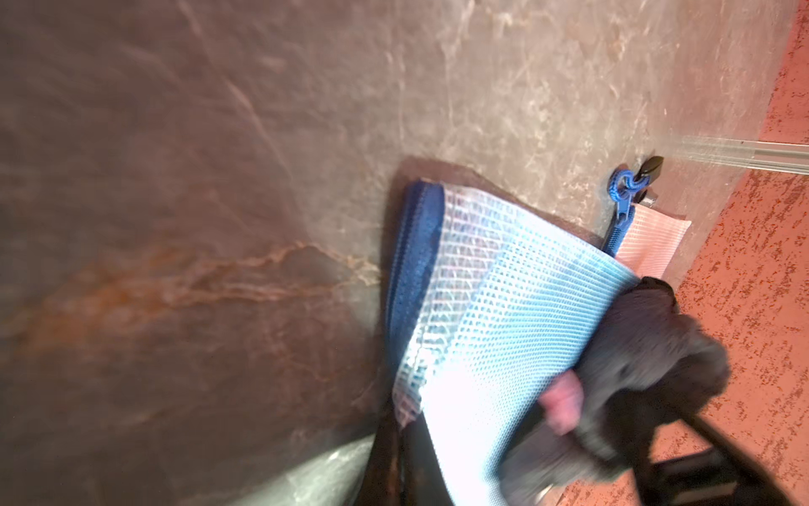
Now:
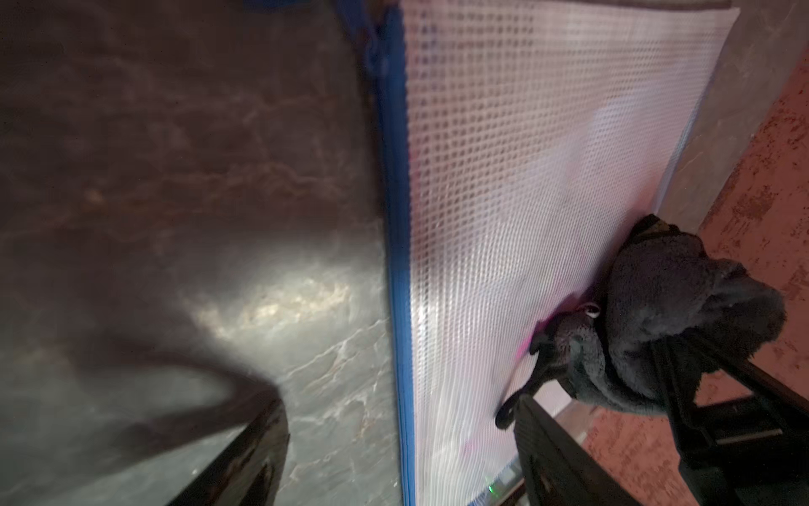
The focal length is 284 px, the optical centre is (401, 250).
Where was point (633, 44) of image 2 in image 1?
[660, 233]
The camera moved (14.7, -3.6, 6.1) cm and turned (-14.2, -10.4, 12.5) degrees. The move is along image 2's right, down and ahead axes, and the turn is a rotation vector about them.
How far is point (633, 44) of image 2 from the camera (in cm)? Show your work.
In image 1: (660, 233)
Lens distortion: small, but non-square pixels can throw off triangulation
Depth by eye ≈ 12.2 cm
